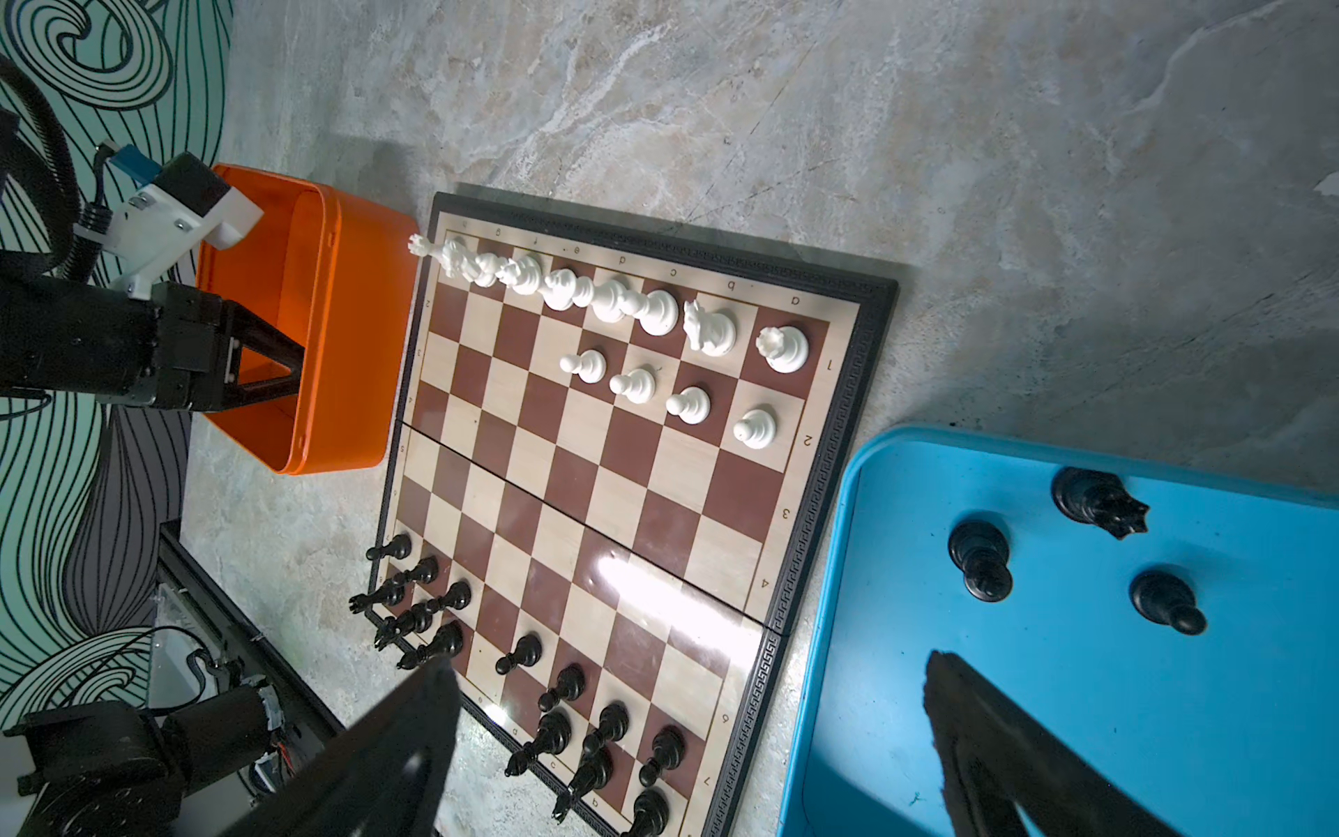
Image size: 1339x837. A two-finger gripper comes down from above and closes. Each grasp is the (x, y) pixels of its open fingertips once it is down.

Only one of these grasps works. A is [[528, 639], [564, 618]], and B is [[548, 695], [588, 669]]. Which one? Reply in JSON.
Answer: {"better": "B", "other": "misses"}

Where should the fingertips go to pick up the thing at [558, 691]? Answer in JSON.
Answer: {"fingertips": [[552, 665], [585, 706]]}

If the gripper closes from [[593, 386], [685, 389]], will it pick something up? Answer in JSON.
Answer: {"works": false, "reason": "blocked"}

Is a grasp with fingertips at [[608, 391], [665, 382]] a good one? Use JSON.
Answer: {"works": true}

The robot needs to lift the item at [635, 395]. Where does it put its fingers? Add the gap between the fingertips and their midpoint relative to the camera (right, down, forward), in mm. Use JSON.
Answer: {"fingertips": [[616, 363], [663, 400]], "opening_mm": 32, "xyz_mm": [-23, -14, 228]}

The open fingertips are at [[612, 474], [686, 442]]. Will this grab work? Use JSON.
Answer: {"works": false, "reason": "misses"}

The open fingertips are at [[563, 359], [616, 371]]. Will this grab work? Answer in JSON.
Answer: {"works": true}

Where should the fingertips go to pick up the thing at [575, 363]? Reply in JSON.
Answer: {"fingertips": [[589, 400], [593, 331]]}

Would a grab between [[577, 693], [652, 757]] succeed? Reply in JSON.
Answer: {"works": false, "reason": "blocked"}

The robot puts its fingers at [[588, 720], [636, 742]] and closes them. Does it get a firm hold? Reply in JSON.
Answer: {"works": true}

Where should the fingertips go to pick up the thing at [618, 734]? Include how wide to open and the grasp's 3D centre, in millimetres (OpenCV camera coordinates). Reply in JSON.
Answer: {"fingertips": [[606, 747], [613, 704]], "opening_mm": 22, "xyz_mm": [-39, 148, 238]}

